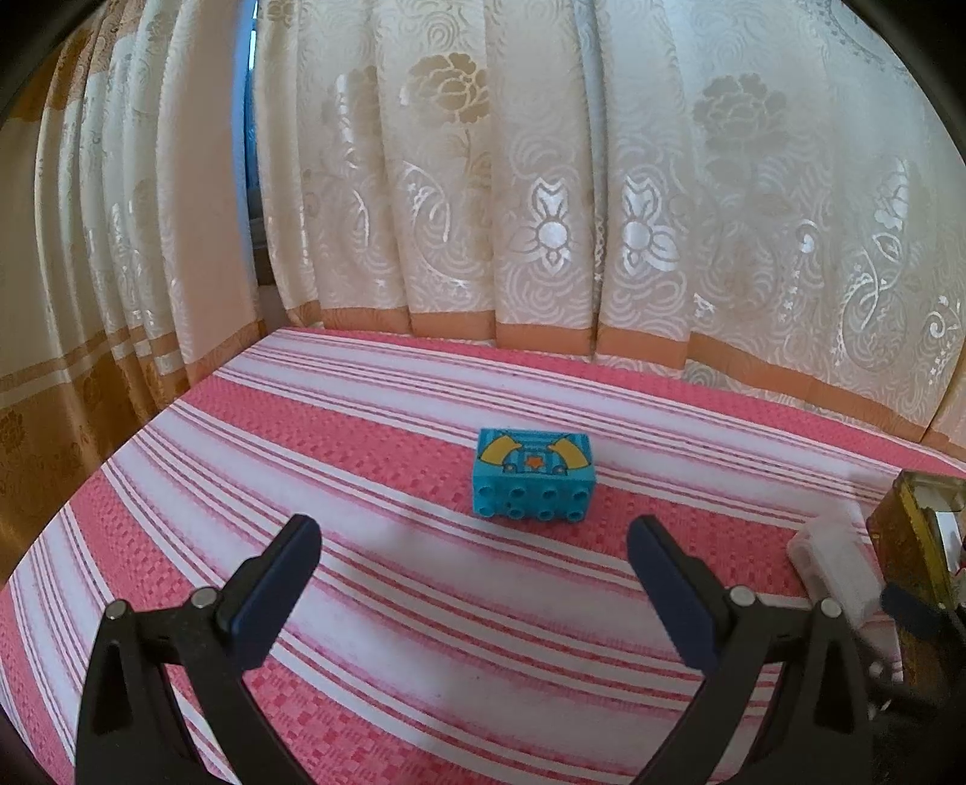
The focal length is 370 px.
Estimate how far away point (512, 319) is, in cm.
34.4
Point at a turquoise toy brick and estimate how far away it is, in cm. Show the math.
Pixel: (538, 475)
Edge pixels: (472, 472), (594, 479)
Apparent size = √((594 − 472)² + (479 − 472)²) = 122 px
Actual size ≈ 6.2 cm
Depth = focal length × actual size ÷ apparent size = 370 × 6.2 ÷ 122 = 18.8 cm
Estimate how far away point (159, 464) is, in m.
0.225
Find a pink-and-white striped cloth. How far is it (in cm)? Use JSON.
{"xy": [447, 644], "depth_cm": 13.8}
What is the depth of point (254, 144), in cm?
30.9
